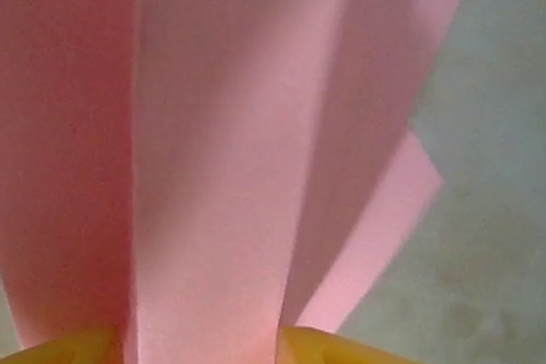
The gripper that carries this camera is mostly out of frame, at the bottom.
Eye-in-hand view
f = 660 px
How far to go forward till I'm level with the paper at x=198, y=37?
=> Roughly 2.6 cm
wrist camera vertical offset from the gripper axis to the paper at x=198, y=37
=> 3.9 cm up
